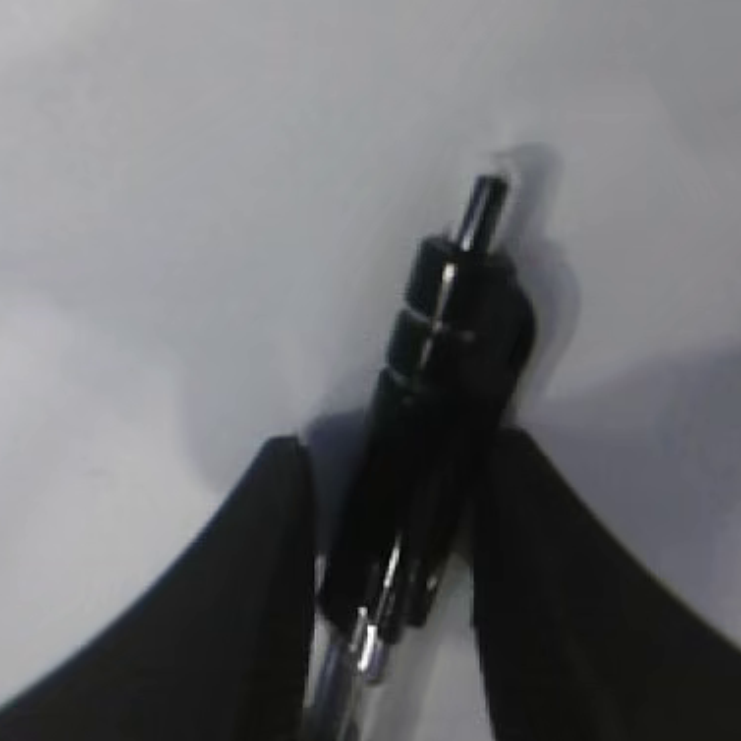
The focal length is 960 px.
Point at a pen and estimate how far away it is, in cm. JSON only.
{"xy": [462, 337], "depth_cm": 10.7}
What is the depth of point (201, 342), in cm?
12.1
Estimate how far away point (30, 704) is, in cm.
6.6
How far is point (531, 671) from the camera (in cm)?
8.5
